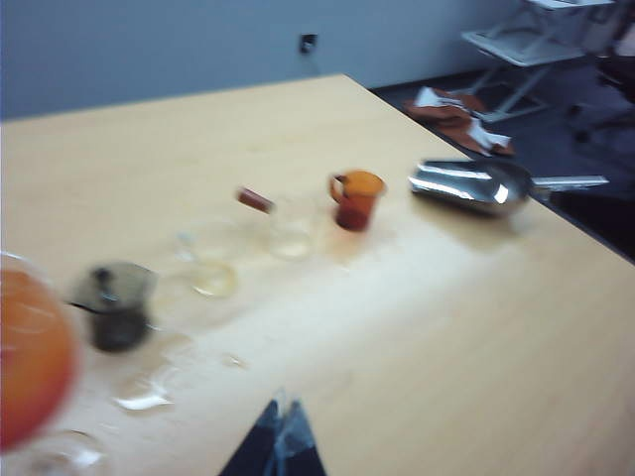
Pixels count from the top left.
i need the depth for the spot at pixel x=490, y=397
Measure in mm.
about 436 millimetres

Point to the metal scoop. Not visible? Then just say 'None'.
x=477, y=185

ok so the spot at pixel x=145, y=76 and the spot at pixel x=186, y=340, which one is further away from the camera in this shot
the spot at pixel x=145, y=76

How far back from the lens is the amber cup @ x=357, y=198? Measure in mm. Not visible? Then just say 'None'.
about 555 millimetres

